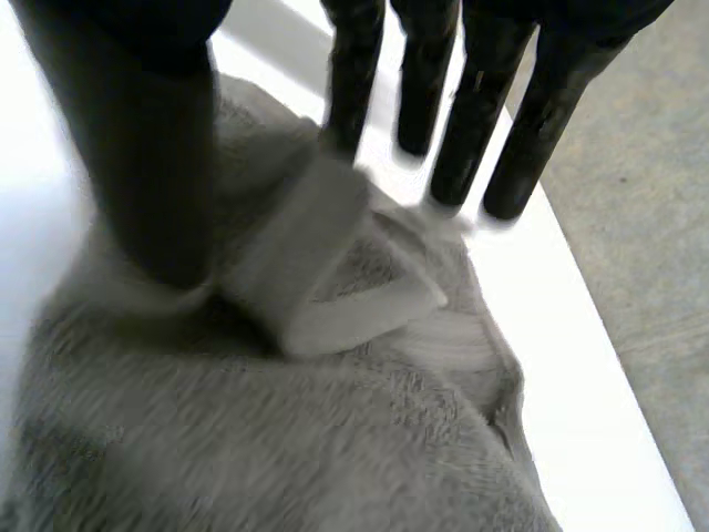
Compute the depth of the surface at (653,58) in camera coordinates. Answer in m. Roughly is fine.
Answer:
0.60 metres.
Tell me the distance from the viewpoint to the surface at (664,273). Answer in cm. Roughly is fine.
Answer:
53 centimetres.
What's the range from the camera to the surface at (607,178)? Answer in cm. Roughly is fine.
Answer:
61 centimetres.
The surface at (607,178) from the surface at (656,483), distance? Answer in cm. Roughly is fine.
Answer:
38 centimetres.
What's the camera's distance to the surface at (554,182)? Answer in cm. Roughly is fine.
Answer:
66 centimetres.
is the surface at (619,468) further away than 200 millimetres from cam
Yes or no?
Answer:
Yes.
